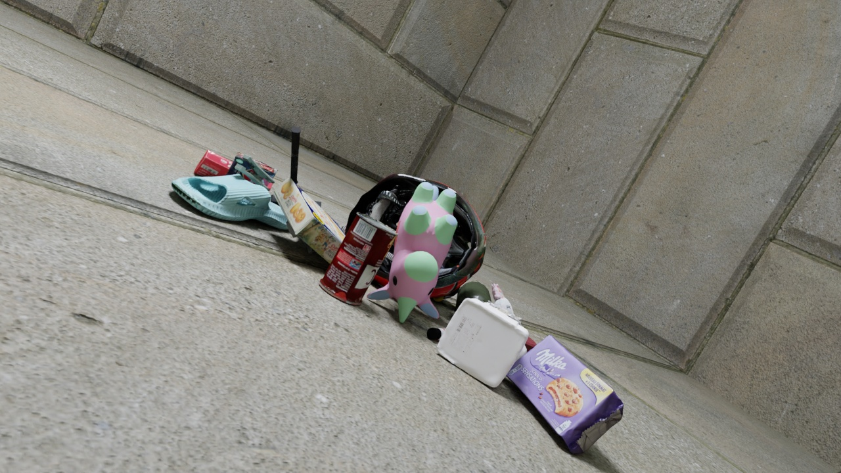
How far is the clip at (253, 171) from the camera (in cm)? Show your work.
Endpoints: (234, 158), (273, 183)
True size ≈ 7.9 cm
Size in pixels = √((273 - 234)² + (183 - 158)²) = 46 px
Focal length ≈ 600 px
Depth = focal length × true size / size in pixels = 600 × 7.9 / 46 = 103.0 cm
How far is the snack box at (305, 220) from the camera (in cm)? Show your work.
Endpoints: (274, 190), (338, 248)
True size ≈ 14.5 cm
Size in pixels = √((338 - 274)² + (248 - 190)²) = 86 px
Depth = focal length × true size / size in pixels = 600 × 14.5 / 86 = 101.2 cm
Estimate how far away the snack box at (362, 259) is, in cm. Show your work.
Endpoints: (378, 221), (336, 298)
True size ≈ 13.0 cm
Size in pixels = √((378 - 336)² + (298 - 221)²) = 88 px
Depth = focal length × true size / size in pixels = 600 × 13.0 / 88 = 88.6 cm
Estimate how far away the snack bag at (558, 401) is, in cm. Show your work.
Endpoints: (531, 350), (603, 435)
True size ≈ 15.8 cm
Size in pixels = √((603 - 531)² + (435 - 350)²) = 111 px
Depth = focal length × true size / size in pixels = 600 × 15.8 / 111 = 85.4 cm
